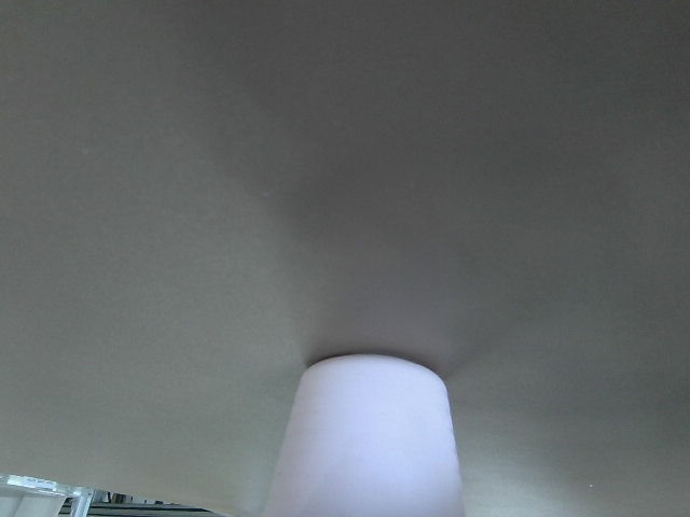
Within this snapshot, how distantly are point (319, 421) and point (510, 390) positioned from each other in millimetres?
85

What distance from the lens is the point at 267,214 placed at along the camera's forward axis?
0.115 metres

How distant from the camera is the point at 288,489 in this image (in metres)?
0.160

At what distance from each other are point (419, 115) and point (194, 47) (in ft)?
0.126

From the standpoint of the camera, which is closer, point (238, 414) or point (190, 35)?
point (190, 35)

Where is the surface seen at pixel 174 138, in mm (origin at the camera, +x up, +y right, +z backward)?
(24, -33, -96)

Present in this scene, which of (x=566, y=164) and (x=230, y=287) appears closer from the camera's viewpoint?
(x=566, y=164)

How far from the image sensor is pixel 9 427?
1.219 ft

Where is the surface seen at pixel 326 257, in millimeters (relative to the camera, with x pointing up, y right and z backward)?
(1, -5, -129)

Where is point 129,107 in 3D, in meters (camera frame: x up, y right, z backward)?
(0.028, -0.039, -0.091)

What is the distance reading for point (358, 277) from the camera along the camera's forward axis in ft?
0.446

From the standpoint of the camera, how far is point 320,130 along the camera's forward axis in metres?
0.092

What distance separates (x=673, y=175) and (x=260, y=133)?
78mm

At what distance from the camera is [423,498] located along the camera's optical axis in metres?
0.151

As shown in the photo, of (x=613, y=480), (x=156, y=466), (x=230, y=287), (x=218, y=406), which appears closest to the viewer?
(x=230, y=287)

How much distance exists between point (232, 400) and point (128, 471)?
366mm

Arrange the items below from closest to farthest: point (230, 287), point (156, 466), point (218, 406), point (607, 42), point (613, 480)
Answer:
point (607, 42)
point (230, 287)
point (218, 406)
point (613, 480)
point (156, 466)

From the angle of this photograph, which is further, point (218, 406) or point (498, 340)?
point (218, 406)

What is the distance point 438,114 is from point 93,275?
114 millimetres

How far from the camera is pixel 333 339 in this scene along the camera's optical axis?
17.5 cm

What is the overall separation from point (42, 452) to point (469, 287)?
1.631 ft

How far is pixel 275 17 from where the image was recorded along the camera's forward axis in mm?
73

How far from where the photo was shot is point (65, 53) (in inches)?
3.22
